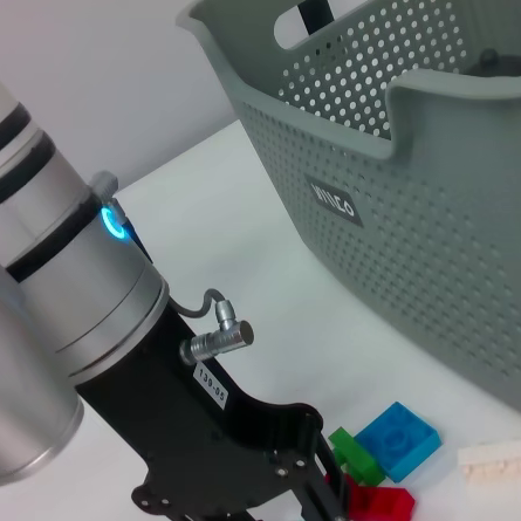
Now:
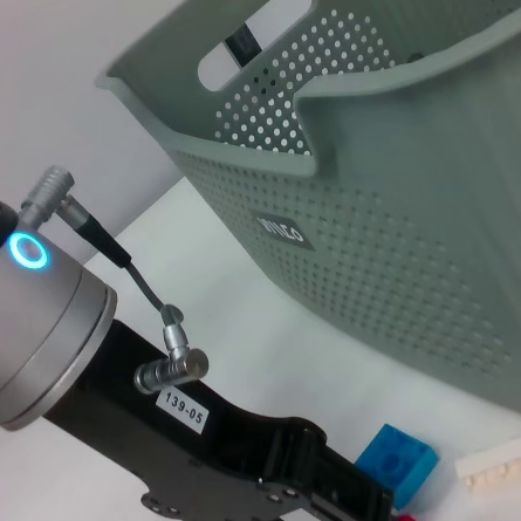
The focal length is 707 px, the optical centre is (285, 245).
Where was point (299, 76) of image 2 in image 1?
[370, 49]
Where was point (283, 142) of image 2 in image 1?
[342, 111]
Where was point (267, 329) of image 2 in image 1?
[294, 290]
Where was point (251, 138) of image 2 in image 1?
[311, 102]
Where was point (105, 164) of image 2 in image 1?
[159, 98]
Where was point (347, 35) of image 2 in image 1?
[425, 17]
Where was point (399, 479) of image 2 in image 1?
[401, 455]
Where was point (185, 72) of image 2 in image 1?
[262, 26]
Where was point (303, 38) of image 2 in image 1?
[382, 12]
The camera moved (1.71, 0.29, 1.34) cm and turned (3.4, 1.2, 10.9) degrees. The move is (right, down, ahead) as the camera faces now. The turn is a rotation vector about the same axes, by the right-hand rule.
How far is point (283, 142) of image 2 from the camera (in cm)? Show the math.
Same point in image 1: (342, 111)
Lens distortion: small
Corrected for the turn = (342, 111) rotated by (-3.4, -1.2, -10.9) degrees = (305, 147)
Disparity in x = 305 - 283 = 22 px
Pixels from centre = 305 - 285 = 20 px
Depth = (focal length × move right - pixels from centre × move ahead) / disparity = (707 × 1.71 - 20 × 1.34) / 22 = (1208.97 - 26.8) / 22 = 1182.17 / 22 = 53.7 cm
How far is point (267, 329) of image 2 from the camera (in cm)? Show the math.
Same point in image 1: (294, 290)
Lens distortion: small
Corrected for the turn = (294, 290) rotated by (-3.4, -1.2, -10.9) degrees = (292, 331)
Disparity in x = 292 - 267 = 25 px
Pixels from centre = 292 - 285 = 7 px
Depth = (focal length × move right - pixels from centre × move ahead) / disparity = (707 × 1.71 - 7 × 1.34) / 25 = (1208.97 - 9.38) / 25 = 1199.59 / 25 = 48.0 cm
